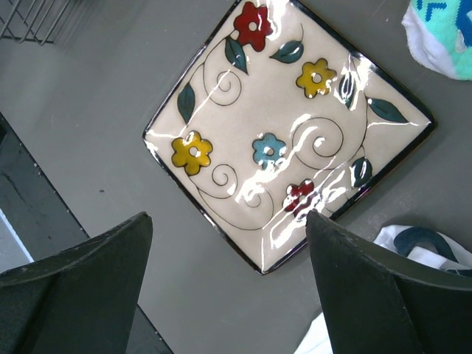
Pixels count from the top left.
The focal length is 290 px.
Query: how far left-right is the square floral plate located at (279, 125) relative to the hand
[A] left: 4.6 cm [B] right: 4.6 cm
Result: [B] right: 4.6 cm
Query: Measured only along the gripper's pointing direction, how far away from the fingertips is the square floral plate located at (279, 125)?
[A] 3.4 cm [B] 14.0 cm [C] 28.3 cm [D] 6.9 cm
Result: [B] 14.0 cm
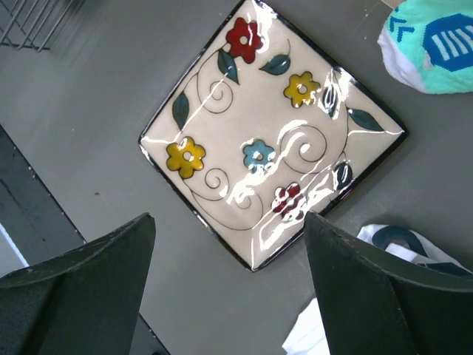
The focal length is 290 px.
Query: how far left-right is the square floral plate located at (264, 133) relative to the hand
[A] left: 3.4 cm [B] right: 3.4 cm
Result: [B] right: 3.4 cm
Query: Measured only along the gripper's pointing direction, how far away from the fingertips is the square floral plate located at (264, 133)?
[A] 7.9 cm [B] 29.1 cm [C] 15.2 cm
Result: [C] 15.2 cm
